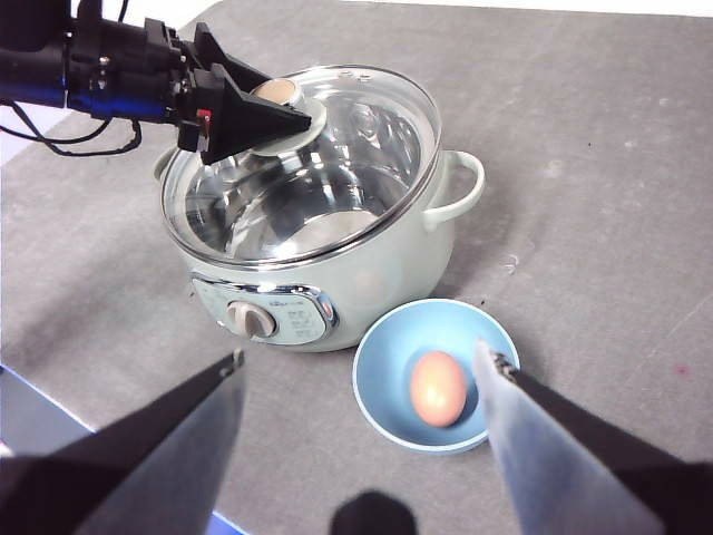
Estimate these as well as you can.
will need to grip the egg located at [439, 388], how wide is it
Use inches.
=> ~1.6 inches.
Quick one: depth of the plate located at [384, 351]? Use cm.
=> ~39.9 centimetres.
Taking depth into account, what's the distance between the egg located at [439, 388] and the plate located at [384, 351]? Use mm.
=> ~54 millimetres.
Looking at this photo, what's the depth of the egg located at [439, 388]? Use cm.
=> ~36.8 centimetres.
